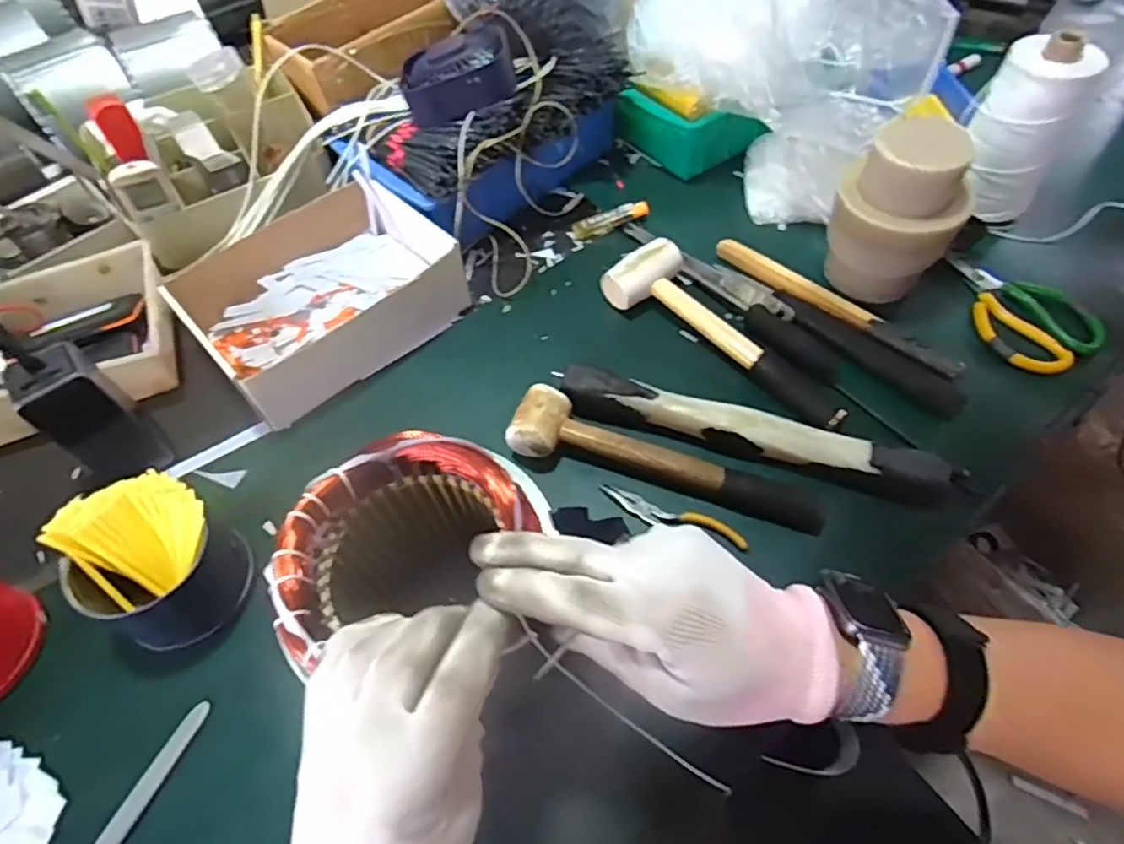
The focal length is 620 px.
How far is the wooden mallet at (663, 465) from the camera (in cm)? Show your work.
Endpoints: (514, 413), (816, 535)
Actual size ≈ 27.1 cm
Size in pixels = √((816 − 514)² + (535 − 413)²) = 326 px
Depth = focal length × actual size ÷ size in pixels = 620 × 27.1 ÷ 326 = 51.5 cm
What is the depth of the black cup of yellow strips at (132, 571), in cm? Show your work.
Endpoints: (76, 497), (218, 633)
Actual size ≈ 14.7 cm
Size in pixels = √((218 − 76)² + (633 − 497)²) = 197 px
Depth = focal length × actual size ÷ size in pixels = 620 × 14.7 ÷ 197 = 46.3 cm
